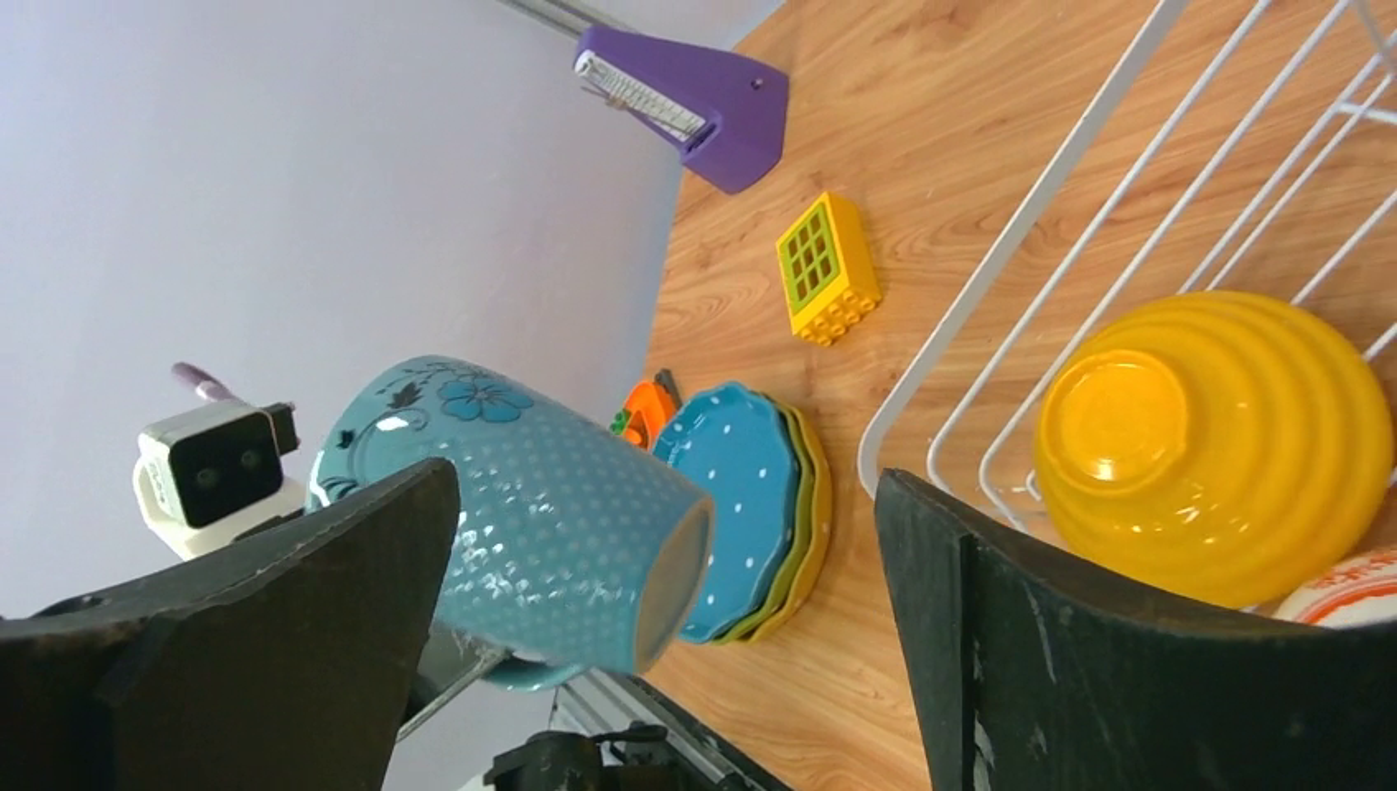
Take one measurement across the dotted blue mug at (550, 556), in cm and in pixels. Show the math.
Actual size ≈ 11.6 cm
Endpoints: (333, 428), (678, 631)
Size in pixels = sqrt((678 - 333)^2 + (631 - 428)^2) = 400 px
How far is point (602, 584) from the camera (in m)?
0.184
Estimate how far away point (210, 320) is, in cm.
67.3
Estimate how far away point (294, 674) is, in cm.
9.0
